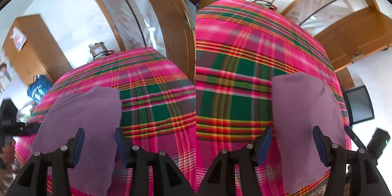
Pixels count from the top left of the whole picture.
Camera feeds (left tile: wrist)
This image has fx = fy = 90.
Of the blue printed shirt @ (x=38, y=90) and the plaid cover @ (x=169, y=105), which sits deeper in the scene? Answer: blue printed shirt
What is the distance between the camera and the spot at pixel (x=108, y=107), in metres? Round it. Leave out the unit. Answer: 0.19
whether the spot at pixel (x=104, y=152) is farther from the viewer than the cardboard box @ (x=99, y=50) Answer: no
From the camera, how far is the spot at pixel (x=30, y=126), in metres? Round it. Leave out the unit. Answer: 0.24
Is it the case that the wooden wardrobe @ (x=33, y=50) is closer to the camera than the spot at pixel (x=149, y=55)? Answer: no
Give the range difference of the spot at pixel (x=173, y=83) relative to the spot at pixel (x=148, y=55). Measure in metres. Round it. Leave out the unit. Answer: -0.19
